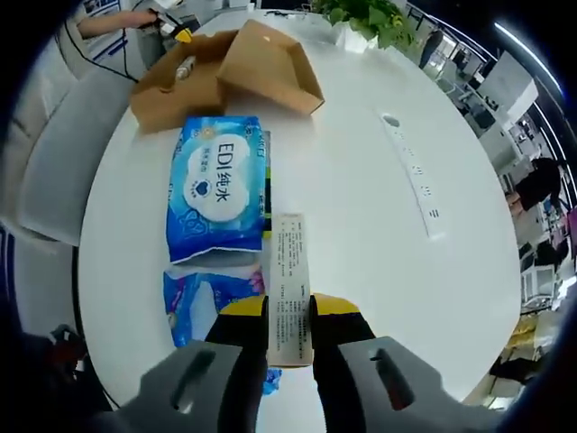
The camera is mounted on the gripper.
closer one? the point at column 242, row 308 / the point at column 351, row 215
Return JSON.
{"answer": "point at column 242, row 308"}
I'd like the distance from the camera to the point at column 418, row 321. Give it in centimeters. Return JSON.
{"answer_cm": 18.7}
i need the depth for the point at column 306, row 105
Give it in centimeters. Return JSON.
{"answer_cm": 25.6}
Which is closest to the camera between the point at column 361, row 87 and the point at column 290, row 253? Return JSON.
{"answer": "point at column 290, row 253"}
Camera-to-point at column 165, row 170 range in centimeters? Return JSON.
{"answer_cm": 22.6}
